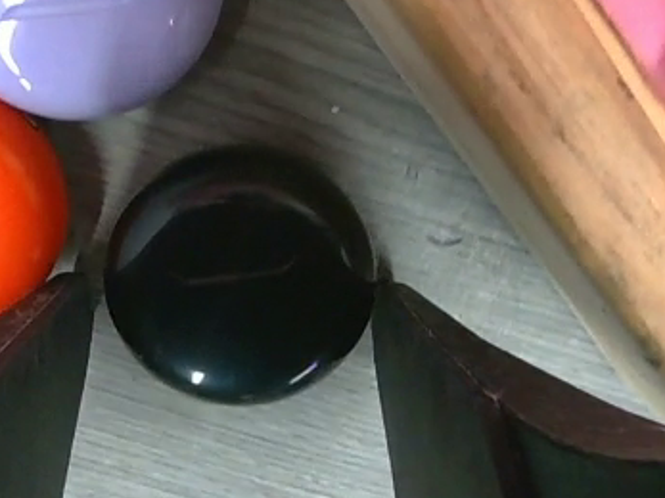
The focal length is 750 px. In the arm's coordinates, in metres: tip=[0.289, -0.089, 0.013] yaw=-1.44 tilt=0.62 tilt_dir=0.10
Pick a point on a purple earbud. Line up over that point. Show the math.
Purple earbud: at (75, 33)
Where the gripper would land: (228, 293)
Error right in the picture ~ -0.023 m
Error up in the picture ~ 0.052 m
Picture right, in the arm's axes = (cos(yaw), sin(yaw)) = (cos(-1.44), sin(-1.44)) = (0.130, -0.991)
Picture up, in the arm's axes = (-sin(yaw), cos(yaw)) = (0.991, 0.130)
Move = error right * picture right + error up * picture up = -0.023 * (0.130, -0.991) + 0.052 * (0.991, 0.130) = (0.049, 0.030) m
Goal = tip + move = (0.289, -0.089) + (0.049, 0.030) = (0.338, -0.059) m
Distance to move = sqrt(0.049**2 + 0.030**2) = 0.057 m
Lined up already (within 0.02 m)? 0.057 >= 0.02, so no
